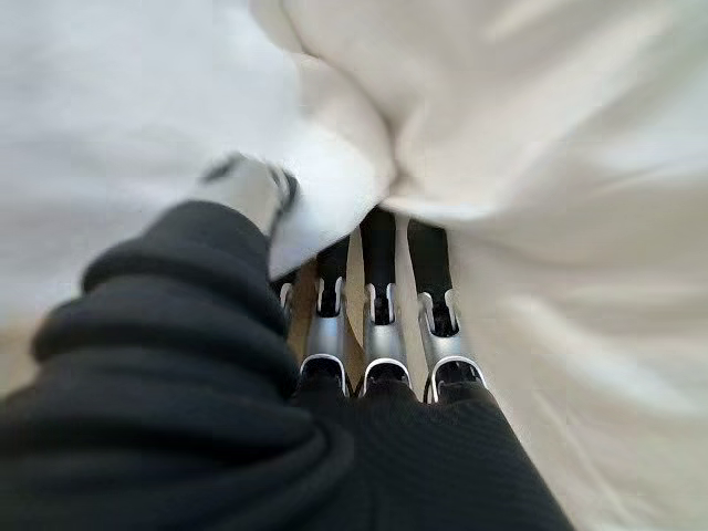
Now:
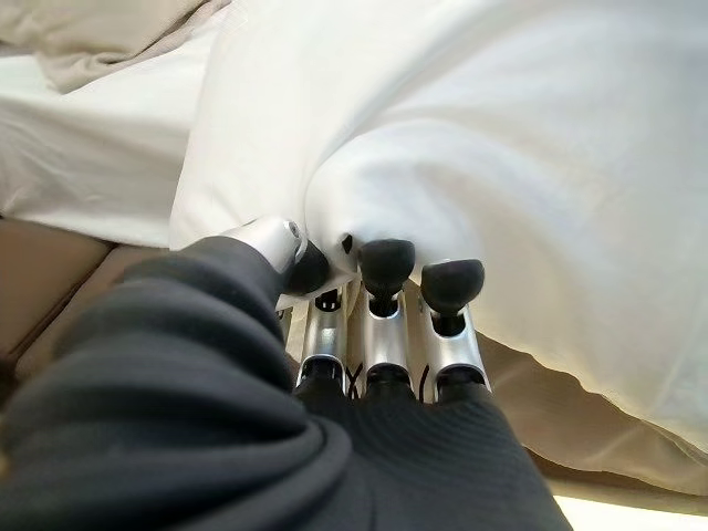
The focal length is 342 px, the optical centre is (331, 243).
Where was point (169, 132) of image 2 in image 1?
out of view
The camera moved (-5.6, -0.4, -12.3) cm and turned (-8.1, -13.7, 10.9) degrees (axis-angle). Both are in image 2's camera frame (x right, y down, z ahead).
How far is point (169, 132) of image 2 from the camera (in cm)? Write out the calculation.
Same point in image 1: out of view, so can't triangulate
Depth: about 35.5 cm
